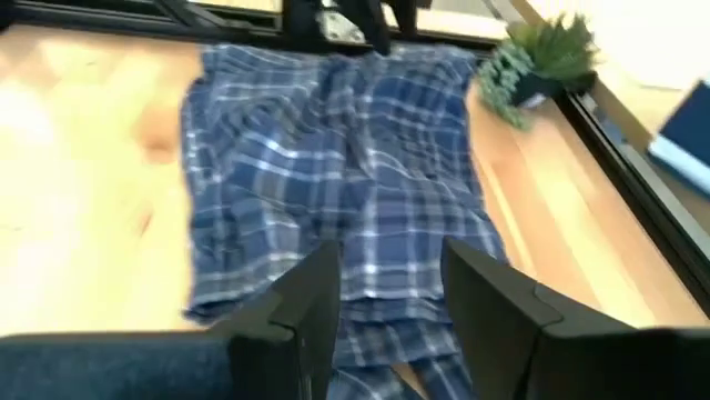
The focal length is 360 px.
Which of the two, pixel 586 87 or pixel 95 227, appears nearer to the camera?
pixel 95 227

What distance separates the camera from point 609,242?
0.35m

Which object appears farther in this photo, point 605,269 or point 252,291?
point 605,269

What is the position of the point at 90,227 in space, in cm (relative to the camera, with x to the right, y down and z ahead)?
(-20.6, 2.1, 28.0)

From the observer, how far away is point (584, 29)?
409mm

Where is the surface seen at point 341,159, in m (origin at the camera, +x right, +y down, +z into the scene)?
(-0.010, -0.033, 0.289)

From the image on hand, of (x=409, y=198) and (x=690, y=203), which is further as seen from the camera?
(x=690, y=203)

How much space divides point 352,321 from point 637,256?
29.9cm

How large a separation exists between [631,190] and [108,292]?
1.659ft

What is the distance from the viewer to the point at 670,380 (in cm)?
3.7

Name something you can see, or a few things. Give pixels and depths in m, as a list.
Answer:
- shirt (332, 189): 0.277 m

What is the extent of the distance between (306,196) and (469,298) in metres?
0.20

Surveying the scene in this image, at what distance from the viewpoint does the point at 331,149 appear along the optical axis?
0.949ft

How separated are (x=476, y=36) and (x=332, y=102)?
33.9cm

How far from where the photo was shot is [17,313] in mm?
233

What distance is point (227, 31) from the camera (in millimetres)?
458

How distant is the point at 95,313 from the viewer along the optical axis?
0.786ft

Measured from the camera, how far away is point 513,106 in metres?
0.47
